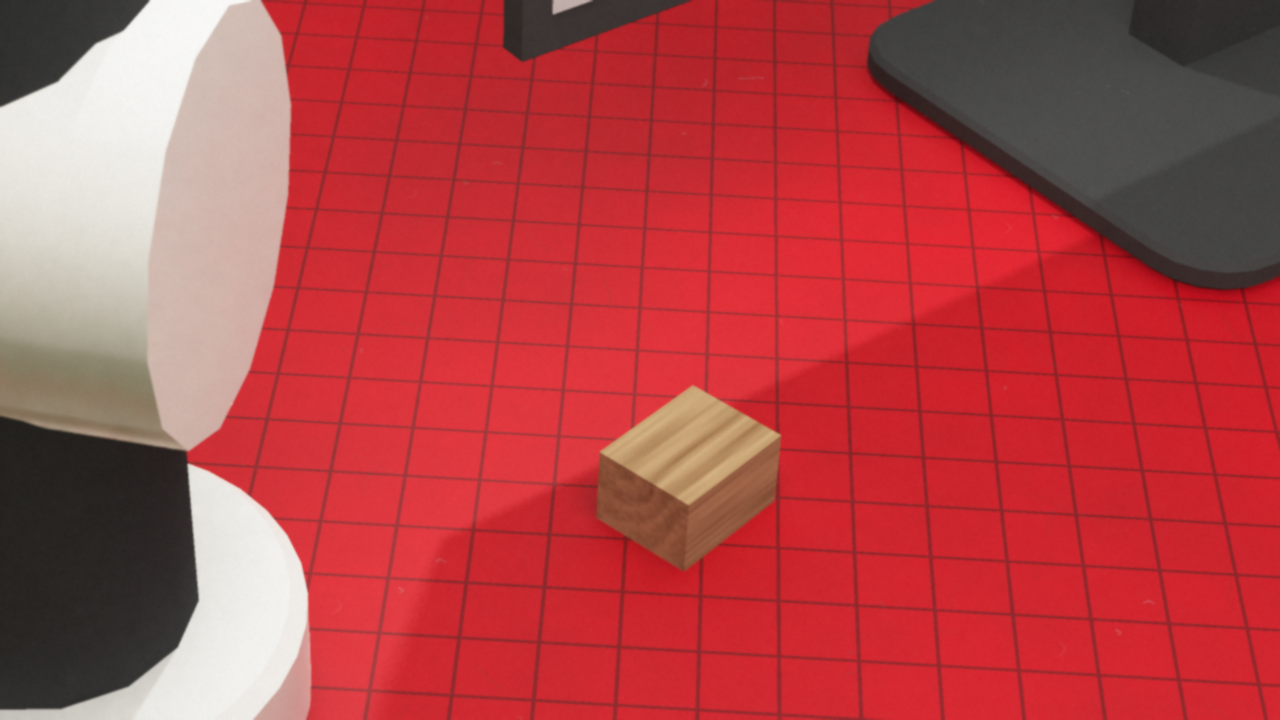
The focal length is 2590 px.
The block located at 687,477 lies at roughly 0.664 m from the camera.
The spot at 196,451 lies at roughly 0.699 m from the camera.
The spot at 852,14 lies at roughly 0.894 m from the camera.
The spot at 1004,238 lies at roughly 0.793 m from the camera.
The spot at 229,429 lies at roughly 0.707 m from the camera.
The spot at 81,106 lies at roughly 0.484 m from the camera.
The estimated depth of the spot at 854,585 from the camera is 0.669 m.
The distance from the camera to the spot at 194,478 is 0.638 m.
